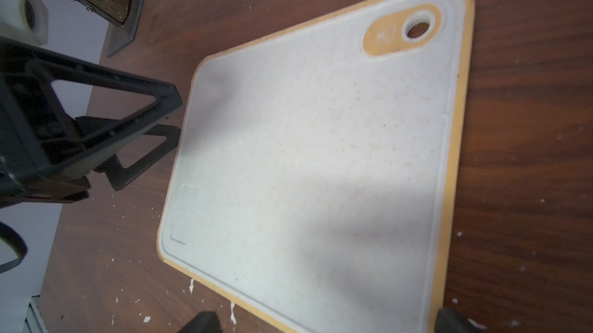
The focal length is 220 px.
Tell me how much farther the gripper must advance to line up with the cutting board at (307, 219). 5.5 centimeters ahead.
